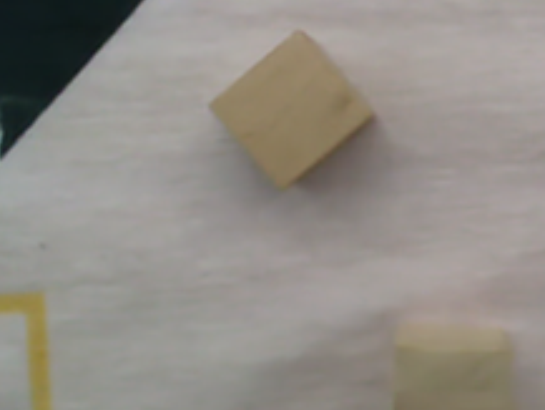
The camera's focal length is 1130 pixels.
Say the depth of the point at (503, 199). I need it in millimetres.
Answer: 311 millimetres
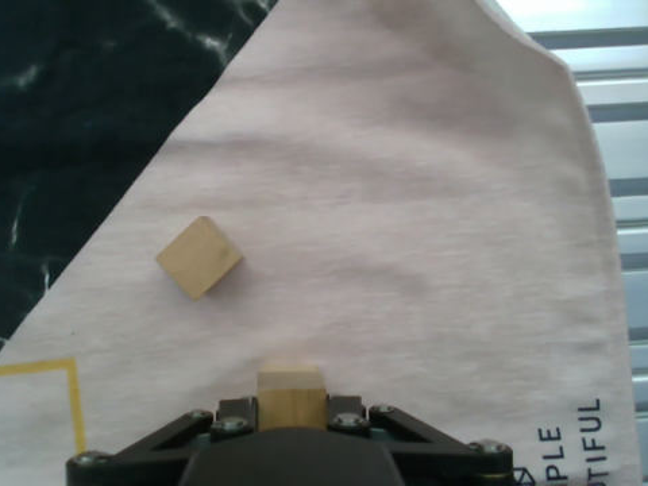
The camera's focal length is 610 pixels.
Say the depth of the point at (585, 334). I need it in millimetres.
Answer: 327 millimetres
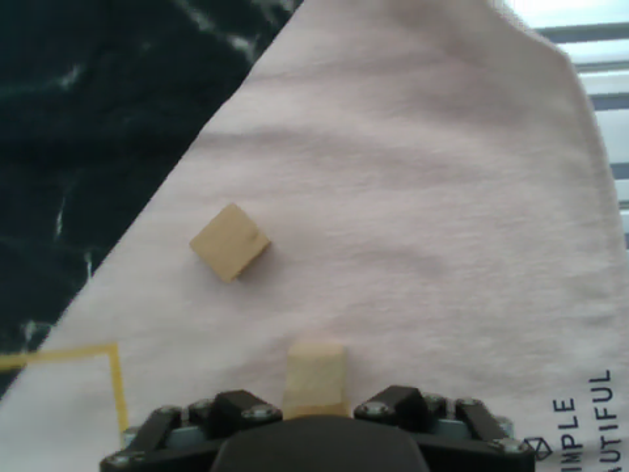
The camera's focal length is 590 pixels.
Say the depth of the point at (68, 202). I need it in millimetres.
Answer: 339 millimetres
